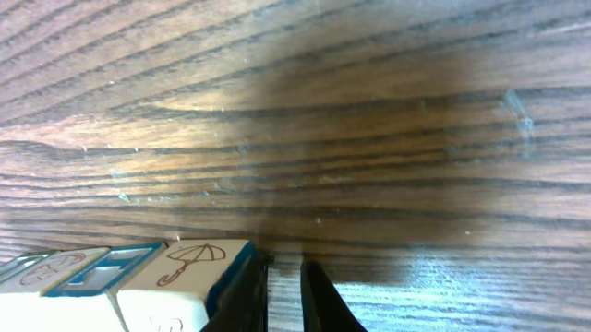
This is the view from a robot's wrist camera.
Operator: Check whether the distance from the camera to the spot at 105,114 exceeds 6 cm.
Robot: yes
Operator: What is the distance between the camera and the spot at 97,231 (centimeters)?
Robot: 12.5 cm
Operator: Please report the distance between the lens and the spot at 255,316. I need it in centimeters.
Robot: 6.3 cm
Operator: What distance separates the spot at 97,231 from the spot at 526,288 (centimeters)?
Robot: 15.3 cm
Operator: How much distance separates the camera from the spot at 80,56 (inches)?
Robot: 4.0 in
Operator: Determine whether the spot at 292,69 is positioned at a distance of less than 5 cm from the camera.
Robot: no
